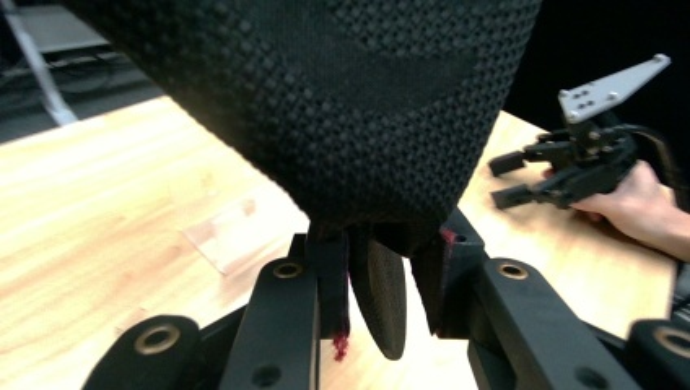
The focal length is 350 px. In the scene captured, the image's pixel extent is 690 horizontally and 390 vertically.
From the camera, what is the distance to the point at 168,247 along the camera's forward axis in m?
0.379

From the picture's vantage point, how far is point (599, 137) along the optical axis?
0.396m

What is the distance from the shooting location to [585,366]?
50mm

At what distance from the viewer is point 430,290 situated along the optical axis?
0.087 metres

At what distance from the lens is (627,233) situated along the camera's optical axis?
1.471 ft

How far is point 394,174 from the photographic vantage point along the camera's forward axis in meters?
0.062

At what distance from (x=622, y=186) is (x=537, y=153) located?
103 millimetres

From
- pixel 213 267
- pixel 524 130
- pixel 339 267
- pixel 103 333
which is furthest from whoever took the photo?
pixel 524 130

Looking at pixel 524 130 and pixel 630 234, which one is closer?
pixel 630 234

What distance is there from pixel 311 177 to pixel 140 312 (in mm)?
317

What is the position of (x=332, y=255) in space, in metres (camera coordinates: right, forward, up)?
(-0.003, 0.080, -0.014)

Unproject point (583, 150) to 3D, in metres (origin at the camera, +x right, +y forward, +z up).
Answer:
(0.280, 0.413, 0.053)

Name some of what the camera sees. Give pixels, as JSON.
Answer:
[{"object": "mesh bag", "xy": [342, 98]}]

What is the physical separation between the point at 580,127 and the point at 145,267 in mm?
489

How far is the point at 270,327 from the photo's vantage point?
58 mm

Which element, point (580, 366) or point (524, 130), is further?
point (524, 130)

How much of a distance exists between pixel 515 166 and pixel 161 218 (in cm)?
48.8

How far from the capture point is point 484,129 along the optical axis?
64 millimetres
